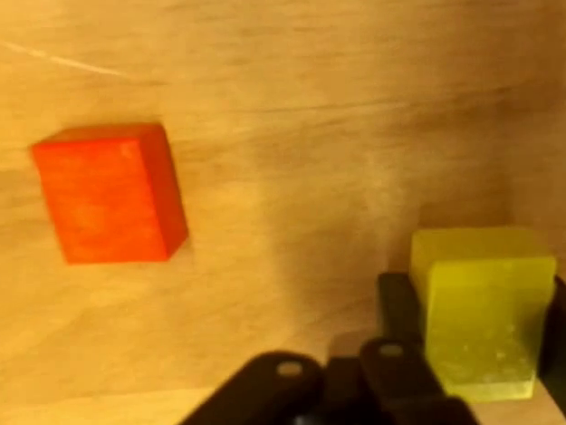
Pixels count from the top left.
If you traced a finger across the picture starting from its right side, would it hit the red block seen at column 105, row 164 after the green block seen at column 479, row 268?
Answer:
Yes.
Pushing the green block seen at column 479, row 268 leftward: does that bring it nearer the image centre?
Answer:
Yes.
